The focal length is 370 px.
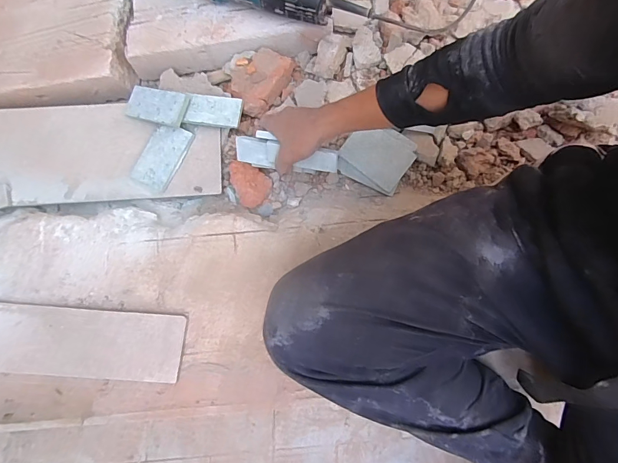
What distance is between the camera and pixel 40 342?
0.518 metres

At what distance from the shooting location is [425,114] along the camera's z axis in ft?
1.262

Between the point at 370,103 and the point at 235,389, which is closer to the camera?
the point at 370,103

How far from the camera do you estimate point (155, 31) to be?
59.8 cm

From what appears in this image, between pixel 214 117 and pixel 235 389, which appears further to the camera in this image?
pixel 214 117

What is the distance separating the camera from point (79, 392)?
509 millimetres

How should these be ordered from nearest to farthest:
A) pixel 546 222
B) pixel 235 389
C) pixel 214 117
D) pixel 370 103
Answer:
pixel 546 222, pixel 370 103, pixel 235 389, pixel 214 117

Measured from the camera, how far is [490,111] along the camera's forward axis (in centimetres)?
35.6

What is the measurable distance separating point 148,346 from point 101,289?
102mm

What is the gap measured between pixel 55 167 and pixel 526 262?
663 millimetres

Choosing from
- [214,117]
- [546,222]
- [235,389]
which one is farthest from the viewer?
[214,117]

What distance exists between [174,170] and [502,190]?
460 mm

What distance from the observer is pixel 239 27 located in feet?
1.931

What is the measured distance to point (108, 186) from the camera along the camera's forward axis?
59.4 cm

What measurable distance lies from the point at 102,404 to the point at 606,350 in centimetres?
55.3

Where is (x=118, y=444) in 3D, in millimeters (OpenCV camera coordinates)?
(-301, 338, 659)

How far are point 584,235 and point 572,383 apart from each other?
0.446ft

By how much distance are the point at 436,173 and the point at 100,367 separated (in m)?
0.536

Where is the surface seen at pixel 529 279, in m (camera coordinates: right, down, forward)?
(0.213, 0.046, 0.347)

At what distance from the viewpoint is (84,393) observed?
1.671 ft

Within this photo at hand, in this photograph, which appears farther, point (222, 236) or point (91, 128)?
point (91, 128)

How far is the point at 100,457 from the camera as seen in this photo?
25.90 inches

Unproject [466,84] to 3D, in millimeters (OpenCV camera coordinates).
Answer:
(152, -142, 338)
